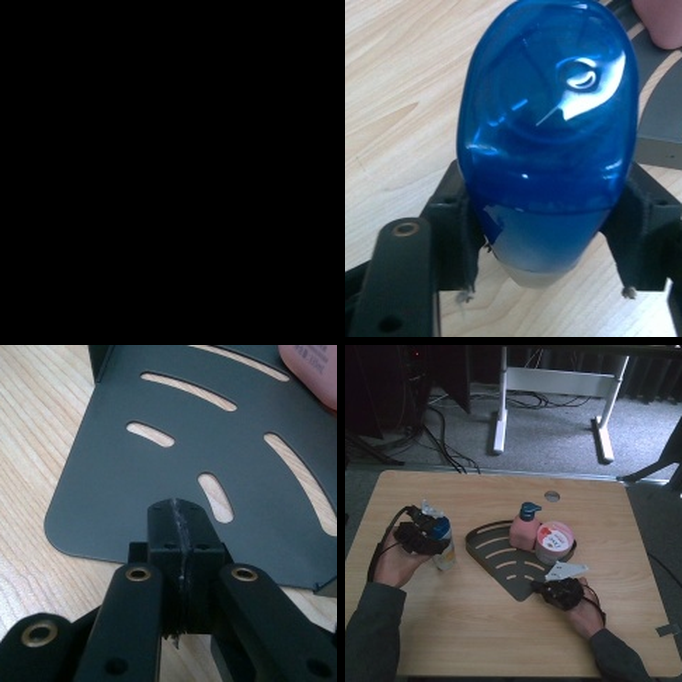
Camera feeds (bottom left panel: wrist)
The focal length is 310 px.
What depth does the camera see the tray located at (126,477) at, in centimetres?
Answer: 13.1 cm
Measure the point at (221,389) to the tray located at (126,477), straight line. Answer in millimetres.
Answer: 76 mm
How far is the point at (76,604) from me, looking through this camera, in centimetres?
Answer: 10.3 cm
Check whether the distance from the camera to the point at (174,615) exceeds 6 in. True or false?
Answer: False
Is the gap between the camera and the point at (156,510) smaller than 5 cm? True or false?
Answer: False
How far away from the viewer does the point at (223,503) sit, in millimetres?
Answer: 126 mm
